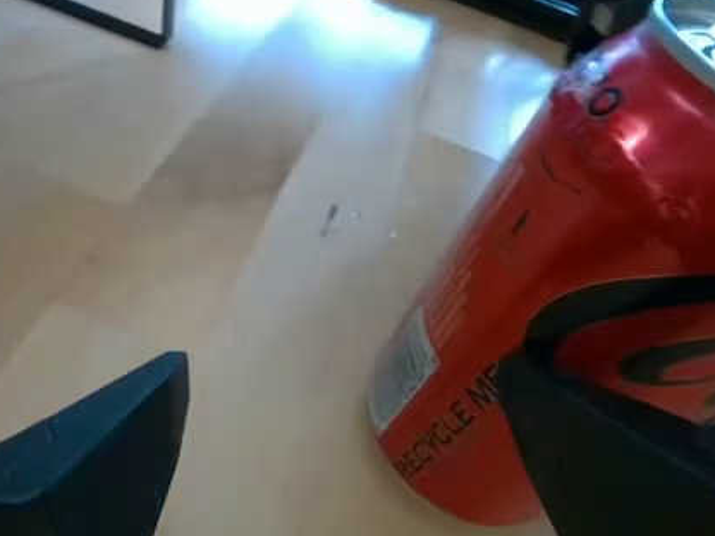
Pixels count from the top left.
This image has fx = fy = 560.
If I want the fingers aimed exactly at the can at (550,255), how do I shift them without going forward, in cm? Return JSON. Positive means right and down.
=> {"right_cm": 3.3, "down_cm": -2.6}
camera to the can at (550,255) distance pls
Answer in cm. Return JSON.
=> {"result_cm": 9.5}
